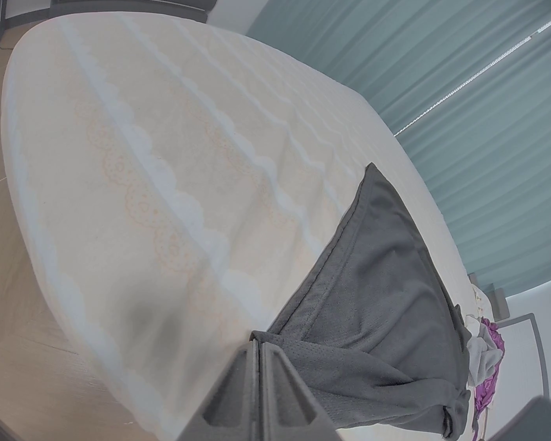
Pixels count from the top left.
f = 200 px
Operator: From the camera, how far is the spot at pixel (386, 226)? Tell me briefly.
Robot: Depth: 25.9 centimetres.
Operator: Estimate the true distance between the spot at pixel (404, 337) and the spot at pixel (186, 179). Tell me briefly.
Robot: Roughly 27.0 centimetres in a straight line.
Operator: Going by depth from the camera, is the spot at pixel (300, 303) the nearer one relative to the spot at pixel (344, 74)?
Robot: yes
